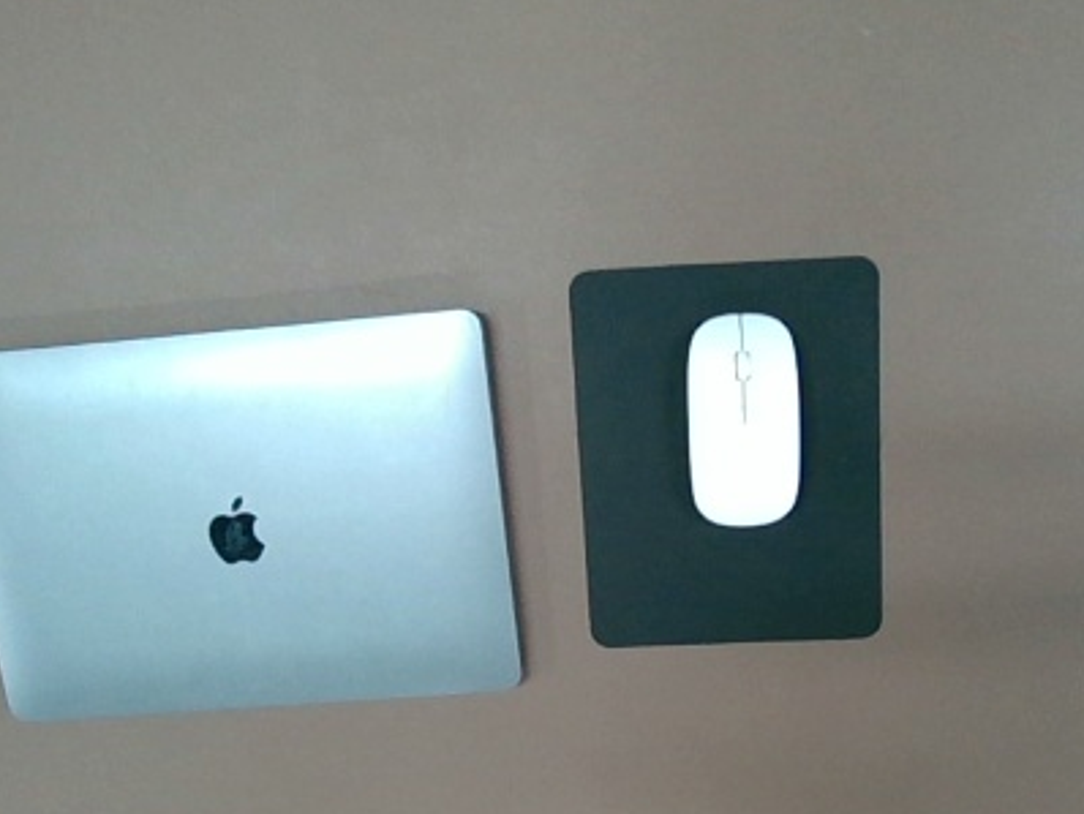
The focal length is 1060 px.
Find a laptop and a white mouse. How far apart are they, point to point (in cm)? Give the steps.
Laptop: at (224, 521), depth ≈ 58.7 cm
White mouse: at (744, 398), depth ≈ 56.4 cm
Difference across the image ≈ 29.5 cm
Depth difference = 58.7 - 56.4 = 2.3 cm
Distance = sqrt(difference across the image^2 + depth difference^2) = sqrt(29.5^2 + 2.3^2) = 29.6 cm
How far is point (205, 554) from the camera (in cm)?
59.1
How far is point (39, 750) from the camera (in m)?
0.62
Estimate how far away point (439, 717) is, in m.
0.61
